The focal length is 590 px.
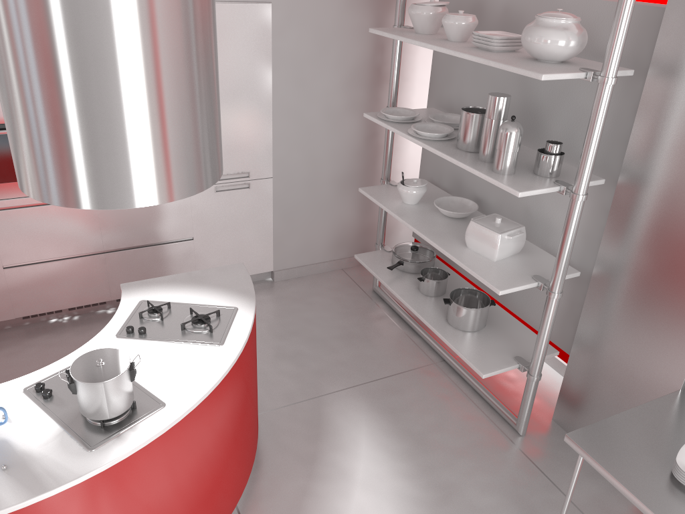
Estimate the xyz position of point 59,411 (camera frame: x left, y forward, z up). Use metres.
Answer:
(0.98, 2.05, -0.53)

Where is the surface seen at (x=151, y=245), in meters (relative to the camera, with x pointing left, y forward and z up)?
(1.33, 4.12, 0.08)

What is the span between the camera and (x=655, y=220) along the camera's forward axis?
2620 mm

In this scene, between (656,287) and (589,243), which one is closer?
(656,287)

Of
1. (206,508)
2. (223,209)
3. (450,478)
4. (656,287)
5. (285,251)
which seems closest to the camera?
(206,508)

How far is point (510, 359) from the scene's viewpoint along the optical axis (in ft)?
10.6

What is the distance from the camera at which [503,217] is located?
3.26m

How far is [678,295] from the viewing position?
2581 millimetres

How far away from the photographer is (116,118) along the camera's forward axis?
5.27ft

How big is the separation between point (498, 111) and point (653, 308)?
116 centimetres

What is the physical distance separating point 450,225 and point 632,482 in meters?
1.75

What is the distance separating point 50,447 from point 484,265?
2139 mm

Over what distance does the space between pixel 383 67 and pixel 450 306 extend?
6.20 feet

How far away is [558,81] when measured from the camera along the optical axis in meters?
3.07

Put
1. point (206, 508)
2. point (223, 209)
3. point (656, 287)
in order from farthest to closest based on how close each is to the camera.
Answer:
point (223, 209) > point (656, 287) > point (206, 508)

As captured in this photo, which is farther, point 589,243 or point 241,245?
point 241,245

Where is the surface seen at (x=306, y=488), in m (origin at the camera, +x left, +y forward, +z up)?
(0.18, 2.91, -1.14)

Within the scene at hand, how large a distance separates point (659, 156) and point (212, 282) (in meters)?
2.10

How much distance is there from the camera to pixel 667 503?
2.08 metres

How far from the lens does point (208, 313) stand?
8.48 ft

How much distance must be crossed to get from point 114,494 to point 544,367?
2.83 metres

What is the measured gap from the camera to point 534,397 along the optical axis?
318cm
